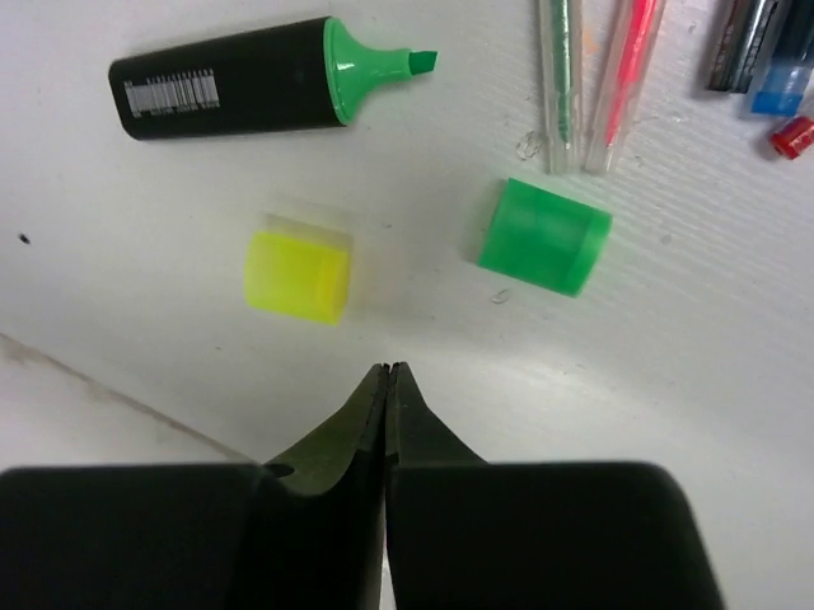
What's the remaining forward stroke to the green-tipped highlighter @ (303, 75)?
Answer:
approx. 51mm
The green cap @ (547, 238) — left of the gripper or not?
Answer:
no
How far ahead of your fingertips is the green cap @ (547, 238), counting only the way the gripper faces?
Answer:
approx. 21mm
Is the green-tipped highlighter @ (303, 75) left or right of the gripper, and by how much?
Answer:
left: 23mm
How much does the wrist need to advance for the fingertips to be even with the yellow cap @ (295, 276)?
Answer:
approx. 31mm
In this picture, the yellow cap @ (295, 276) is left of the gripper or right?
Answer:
left
